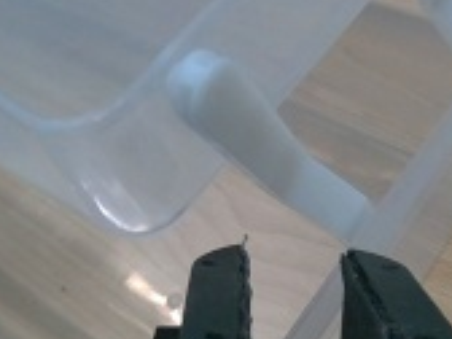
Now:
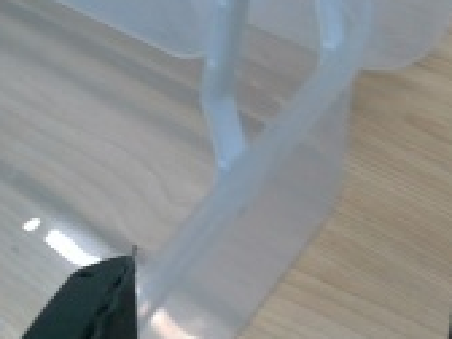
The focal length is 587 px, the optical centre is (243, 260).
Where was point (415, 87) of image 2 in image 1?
out of view
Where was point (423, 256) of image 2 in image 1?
out of view
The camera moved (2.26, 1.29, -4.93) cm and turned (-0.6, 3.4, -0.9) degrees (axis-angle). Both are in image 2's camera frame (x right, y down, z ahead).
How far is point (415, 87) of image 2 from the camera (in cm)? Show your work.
Match in image 1: out of view, so can't triangulate
Depth ≈ 31.1 cm
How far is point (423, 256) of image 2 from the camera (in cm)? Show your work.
Match in image 1: out of view, so can't triangulate
Depth ≈ 26.3 cm
